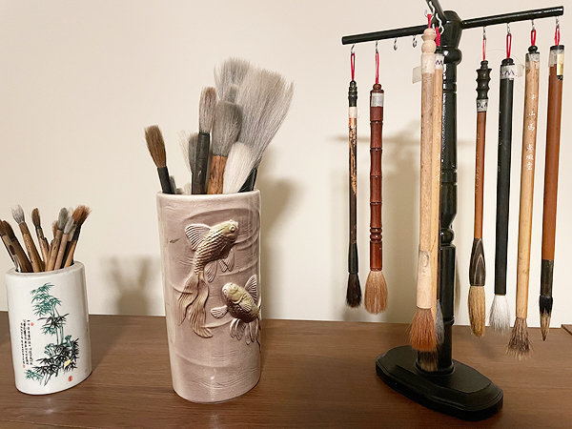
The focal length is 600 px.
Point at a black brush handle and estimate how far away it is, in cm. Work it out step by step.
Location: (502, 173)
Endpoints: (499, 293), (506, 58)
Span in pixels = √((506 − 499)² + (293 − 58)²) = 235 px
True span ≈ 22.2 cm
Distance = focal length × true span ÷ span in pixels = 600 × 22.2 ÷ 235 = 56.7 cm
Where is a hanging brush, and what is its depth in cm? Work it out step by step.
Location: (423, 268)
Endpoints: (423, 351), (429, 28)
Span in pixels = √((429 − 423)² + (351 − 28)²) = 323 px
True span ≈ 28.9 cm
Distance = focal length × true span ÷ span in pixels = 600 × 28.9 ÷ 323 = 53.7 cm
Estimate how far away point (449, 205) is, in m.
0.573
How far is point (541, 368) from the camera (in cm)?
63.8
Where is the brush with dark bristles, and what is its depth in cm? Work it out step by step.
Location: (525, 203)
Endpoints: (520, 357), (534, 46)
Span in pixels = √((534 − 520)² + (357 − 46)²) = 311 px
True span ≈ 28.6 cm
Distance = focal length × true span ÷ span in pixels = 600 × 28.6 ÷ 311 = 55.2 cm
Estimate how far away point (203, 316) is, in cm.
56.6
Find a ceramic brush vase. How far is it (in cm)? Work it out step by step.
Location: (211, 293)
Endpoints: (209, 195), (214, 401)
Span in pixels = √((214 − 209)² + (401 − 195)²) = 206 px
True span ≈ 19.5 cm
Distance = focal length × true span ÷ span in pixels = 600 × 19.5 ÷ 206 = 56.8 cm
